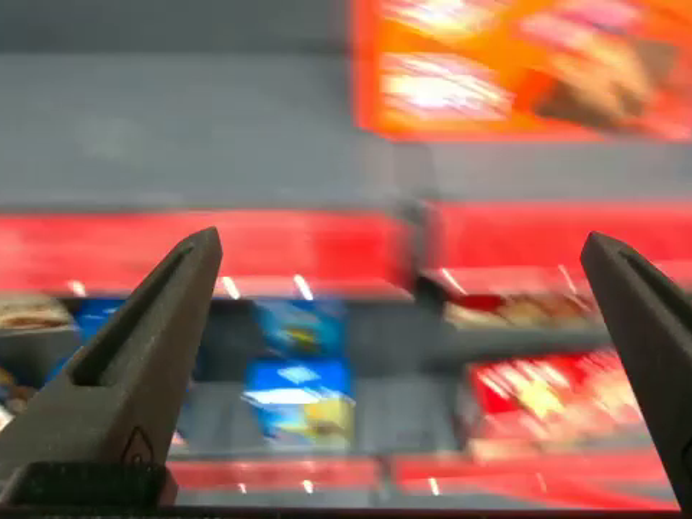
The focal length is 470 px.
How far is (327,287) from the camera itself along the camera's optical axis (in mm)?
233

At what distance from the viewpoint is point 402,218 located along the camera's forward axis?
0.711ft

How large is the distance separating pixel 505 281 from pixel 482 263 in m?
0.017

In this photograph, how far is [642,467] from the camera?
50.7 centimetres

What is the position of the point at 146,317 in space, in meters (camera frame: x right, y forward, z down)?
(-0.038, 0.092, 0.011)

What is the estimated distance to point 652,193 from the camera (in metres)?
0.211

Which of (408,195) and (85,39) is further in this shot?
(85,39)

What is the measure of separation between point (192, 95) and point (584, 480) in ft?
1.801

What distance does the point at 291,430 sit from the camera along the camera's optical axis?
1.600 feet

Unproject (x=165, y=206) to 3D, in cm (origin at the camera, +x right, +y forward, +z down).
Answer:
(-8.2, 22.0, -2.4)

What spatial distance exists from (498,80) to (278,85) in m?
0.128

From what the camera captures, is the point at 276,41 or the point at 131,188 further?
the point at 276,41

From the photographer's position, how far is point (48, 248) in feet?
0.745

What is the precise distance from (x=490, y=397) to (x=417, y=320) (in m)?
0.186

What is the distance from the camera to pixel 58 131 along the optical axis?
0.856 feet

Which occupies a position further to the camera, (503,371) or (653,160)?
(503,371)

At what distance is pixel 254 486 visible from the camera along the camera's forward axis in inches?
21.37

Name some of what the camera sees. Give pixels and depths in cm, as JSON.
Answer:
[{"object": "orange box", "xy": [562, 65], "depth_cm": 21.3}]
